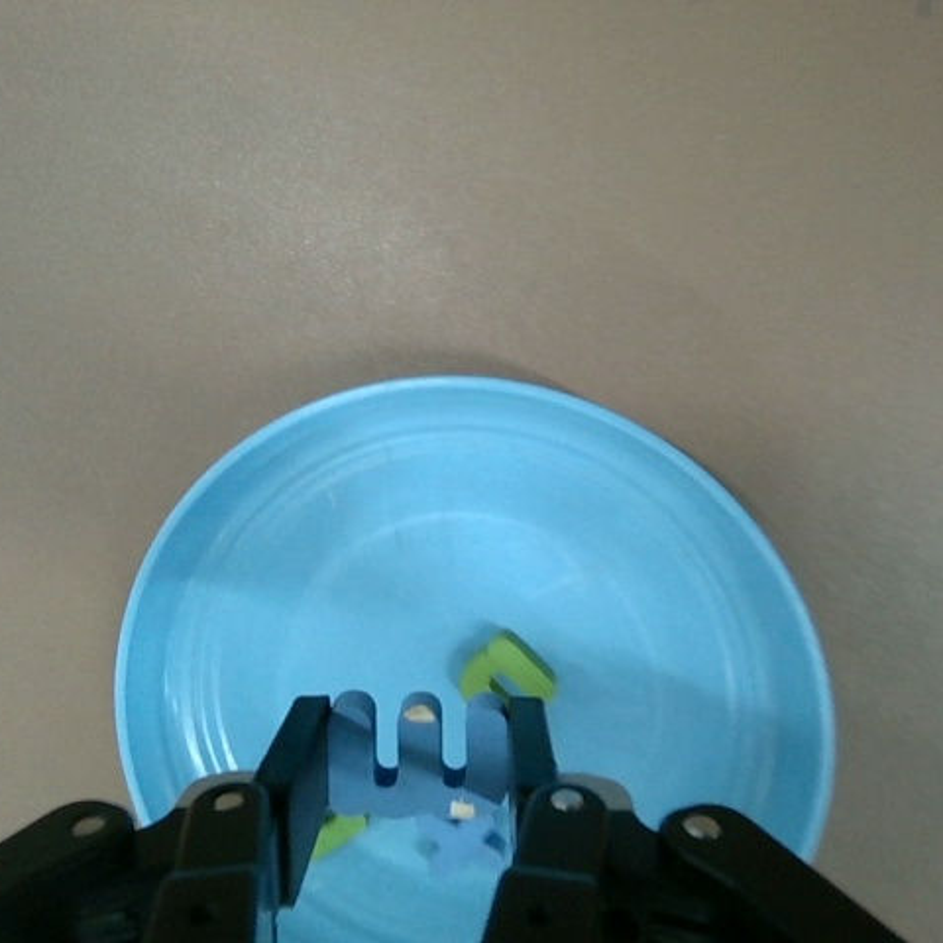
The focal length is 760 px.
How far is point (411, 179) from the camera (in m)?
0.215
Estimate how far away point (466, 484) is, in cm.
21.8
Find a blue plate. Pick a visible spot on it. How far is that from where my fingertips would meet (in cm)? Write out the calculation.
Where the fingertips would meet: at (416, 767), depth ≈ 16.4 cm
Blue plate: at (403, 519), depth ≈ 22.4 cm
Ahead = object depth - fingertip depth = 22.4 - 16.4 = 6.0 cm
Right of the fingertips ≈ -0.7 cm
Down from the fingertips ≈ -5.1 cm
Straight-line distance = √(ahead² + right² + down²) = √(6.0² + (-0.7)² + (-5.1)²) = 7.9 cm
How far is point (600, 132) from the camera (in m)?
0.207
